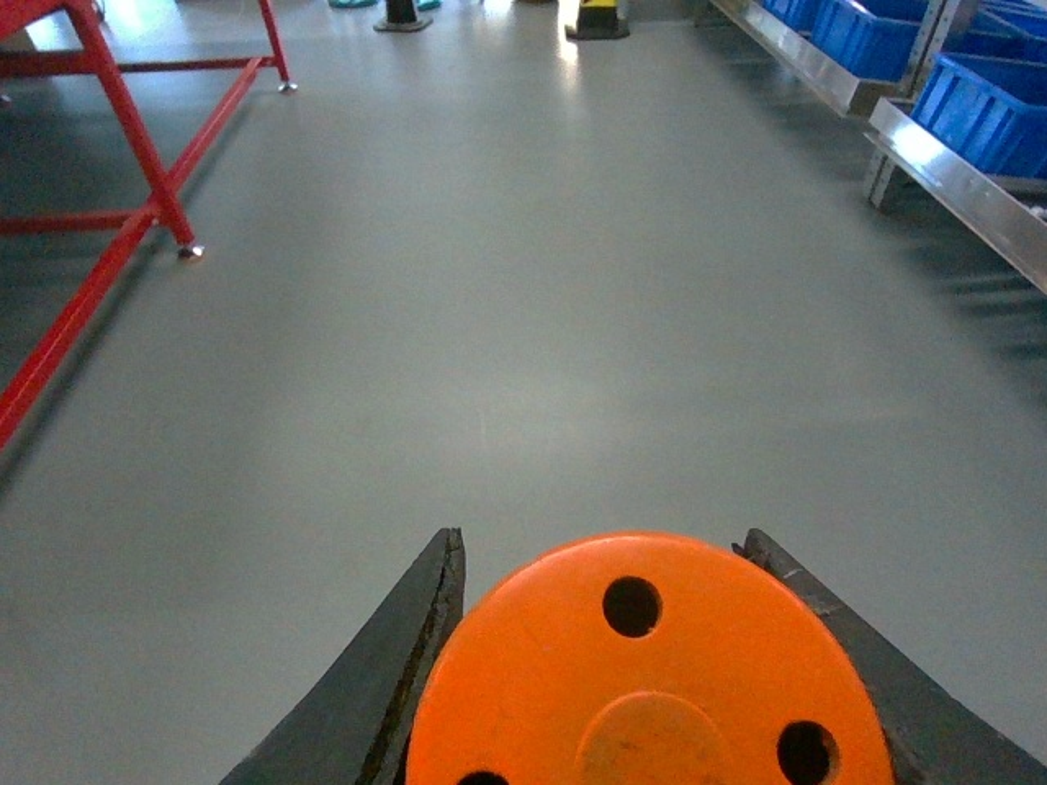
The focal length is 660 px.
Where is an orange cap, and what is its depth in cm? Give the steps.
Position in the image: (633, 658)
Edges: (439, 659), (846, 659)
Size in pixels = 846 - 439 = 407 px
True size ~ 4.1 cm
Distance = focal length * true size / size in pixels = 660 * 4.1 / 407 = 6.6 cm
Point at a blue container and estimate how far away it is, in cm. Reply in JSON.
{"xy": [984, 105], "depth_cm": 151.9}
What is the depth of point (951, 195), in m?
1.592
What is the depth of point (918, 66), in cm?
188.9
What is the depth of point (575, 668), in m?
0.062
